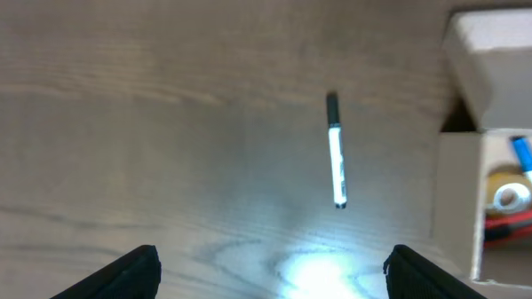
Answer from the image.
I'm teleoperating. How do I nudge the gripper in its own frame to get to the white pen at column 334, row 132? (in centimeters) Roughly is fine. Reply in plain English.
Move 8 cm to the right, 6 cm down and 27 cm forward.
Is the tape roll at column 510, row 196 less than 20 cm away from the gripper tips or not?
No
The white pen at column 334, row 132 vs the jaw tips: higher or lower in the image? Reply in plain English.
In the image, the white pen at column 334, row 132 appears higher than the jaw tips.
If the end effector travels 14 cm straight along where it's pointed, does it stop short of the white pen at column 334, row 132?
Yes
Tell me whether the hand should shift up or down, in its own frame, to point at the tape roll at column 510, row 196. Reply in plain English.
In gripper coordinates, the vertical direction toward the tape roll at column 510, row 196 is down.
